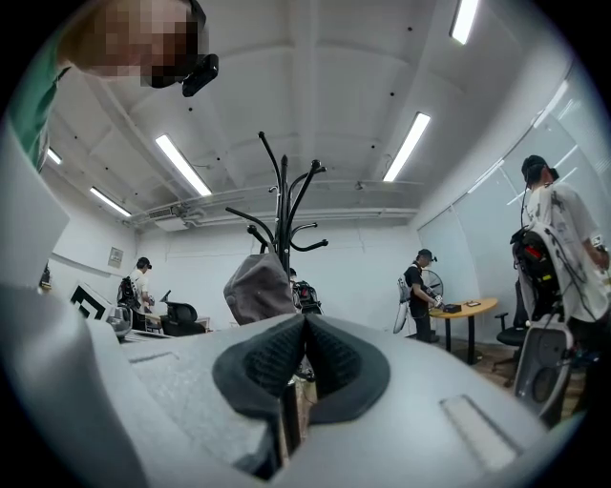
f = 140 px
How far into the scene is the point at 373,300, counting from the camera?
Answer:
2.8 m.
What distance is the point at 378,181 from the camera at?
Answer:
2.5 m.
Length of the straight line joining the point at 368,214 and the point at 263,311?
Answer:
3.3 m.
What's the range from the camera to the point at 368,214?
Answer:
3.1 m.
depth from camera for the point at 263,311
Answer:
0.3 m.
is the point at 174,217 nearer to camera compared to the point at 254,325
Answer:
Nope.
